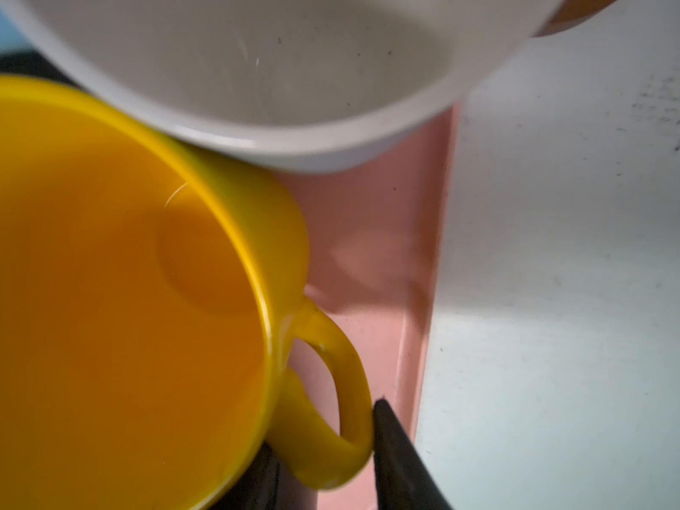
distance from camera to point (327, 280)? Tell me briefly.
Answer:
Roughly 148 millimeters.
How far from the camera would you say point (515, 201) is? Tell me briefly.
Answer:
144 millimeters or so.
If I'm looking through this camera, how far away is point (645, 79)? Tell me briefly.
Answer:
Approximately 135 millimeters.
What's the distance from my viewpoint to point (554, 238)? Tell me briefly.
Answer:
Somewhere near 148 millimeters.
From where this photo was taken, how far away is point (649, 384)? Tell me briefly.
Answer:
Roughly 165 millimeters.
